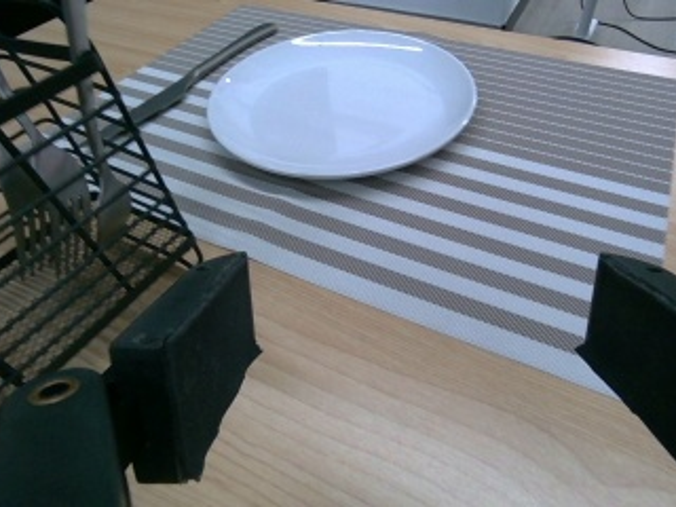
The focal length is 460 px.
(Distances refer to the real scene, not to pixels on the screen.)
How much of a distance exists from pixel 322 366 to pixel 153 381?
16.0 cm

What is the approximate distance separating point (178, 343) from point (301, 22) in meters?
0.481

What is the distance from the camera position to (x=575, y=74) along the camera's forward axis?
36.7cm

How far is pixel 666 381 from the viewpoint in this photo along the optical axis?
0.071m

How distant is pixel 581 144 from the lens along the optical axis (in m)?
0.308

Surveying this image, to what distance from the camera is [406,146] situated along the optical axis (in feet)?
1.037

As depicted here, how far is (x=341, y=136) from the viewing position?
1.096 ft

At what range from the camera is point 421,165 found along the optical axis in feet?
1.014

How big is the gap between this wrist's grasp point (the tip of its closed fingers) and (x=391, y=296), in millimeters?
133

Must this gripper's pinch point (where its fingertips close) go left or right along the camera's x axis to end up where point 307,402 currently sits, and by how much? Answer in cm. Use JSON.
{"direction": "left", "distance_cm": 3.3}

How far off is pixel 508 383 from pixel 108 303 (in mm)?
213

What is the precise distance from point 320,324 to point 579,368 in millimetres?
127

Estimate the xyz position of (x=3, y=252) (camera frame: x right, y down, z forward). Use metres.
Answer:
(-0.202, -0.001, 0.295)

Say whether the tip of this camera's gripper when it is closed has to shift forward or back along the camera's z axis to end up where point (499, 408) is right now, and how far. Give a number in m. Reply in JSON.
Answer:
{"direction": "forward", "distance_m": 0.087}

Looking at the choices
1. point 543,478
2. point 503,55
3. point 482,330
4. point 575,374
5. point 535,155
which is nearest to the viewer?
point 543,478

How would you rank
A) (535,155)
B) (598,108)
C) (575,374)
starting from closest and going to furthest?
(575,374) → (535,155) → (598,108)

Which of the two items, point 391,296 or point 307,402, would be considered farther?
point 391,296

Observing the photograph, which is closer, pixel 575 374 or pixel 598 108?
pixel 575 374

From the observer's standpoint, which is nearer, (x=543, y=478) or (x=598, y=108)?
(x=543, y=478)

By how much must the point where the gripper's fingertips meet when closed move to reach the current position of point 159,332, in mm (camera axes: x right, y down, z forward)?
(-45, 3, -43)

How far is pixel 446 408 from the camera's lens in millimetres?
201

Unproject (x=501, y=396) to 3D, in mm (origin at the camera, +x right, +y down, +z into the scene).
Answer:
(74, 65, 201)

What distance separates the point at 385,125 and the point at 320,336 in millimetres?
178

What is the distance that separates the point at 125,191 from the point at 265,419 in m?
0.124

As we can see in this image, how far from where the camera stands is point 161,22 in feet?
1.672

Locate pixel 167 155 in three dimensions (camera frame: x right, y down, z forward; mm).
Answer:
(-123, -72, 346)

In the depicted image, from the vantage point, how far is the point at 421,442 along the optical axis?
7.60 inches
